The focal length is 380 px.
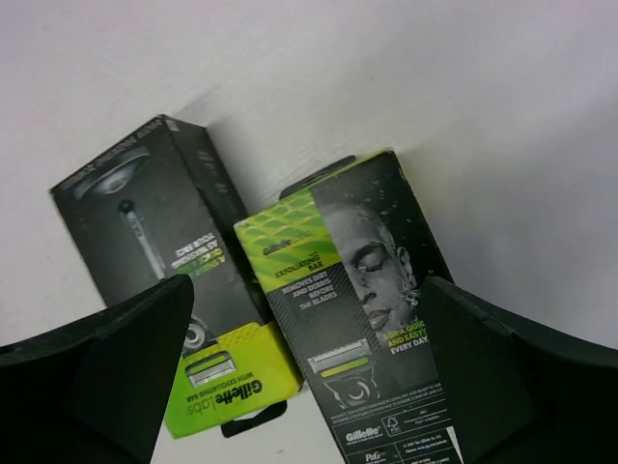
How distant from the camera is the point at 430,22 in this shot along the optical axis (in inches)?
8.95

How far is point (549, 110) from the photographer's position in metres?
0.218

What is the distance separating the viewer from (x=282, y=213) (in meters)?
0.202

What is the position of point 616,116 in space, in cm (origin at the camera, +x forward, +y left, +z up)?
(21.1, -17.4, 6.4)

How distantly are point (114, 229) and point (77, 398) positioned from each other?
17.2cm

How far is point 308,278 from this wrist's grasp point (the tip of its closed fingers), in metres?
0.052

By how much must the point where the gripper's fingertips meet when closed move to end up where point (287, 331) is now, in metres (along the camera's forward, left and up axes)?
(0.057, 0.008, -0.036)

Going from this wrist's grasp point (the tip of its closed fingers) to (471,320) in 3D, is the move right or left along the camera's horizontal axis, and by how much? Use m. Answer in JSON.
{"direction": "right", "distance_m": 0.047}

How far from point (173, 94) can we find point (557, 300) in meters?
0.287

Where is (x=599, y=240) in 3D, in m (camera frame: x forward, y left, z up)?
(0.220, -0.171, -0.006)

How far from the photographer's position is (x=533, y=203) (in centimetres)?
22.6

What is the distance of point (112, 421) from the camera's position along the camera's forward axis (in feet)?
0.297

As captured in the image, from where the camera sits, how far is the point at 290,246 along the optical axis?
202mm

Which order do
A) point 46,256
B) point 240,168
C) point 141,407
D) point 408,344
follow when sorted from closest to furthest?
point 141,407 < point 408,344 < point 240,168 < point 46,256

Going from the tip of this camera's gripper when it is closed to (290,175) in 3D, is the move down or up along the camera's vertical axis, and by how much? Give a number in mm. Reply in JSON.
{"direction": "up", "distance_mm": 56}

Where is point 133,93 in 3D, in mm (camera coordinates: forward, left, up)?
(276, 127, 101)

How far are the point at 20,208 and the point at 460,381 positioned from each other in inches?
13.88

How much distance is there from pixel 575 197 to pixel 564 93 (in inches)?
2.38

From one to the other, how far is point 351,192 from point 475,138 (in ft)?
0.316

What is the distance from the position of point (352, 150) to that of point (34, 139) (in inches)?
10.04

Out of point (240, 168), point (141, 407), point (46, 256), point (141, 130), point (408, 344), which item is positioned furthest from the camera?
point (46, 256)

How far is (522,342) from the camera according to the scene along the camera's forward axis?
78mm

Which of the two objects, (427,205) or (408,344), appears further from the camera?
(427,205)

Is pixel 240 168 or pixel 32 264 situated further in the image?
pixel 32 264

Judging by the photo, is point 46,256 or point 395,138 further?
point 46,256

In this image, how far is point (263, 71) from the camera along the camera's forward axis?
0.253 meters

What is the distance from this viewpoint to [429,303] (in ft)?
0.449
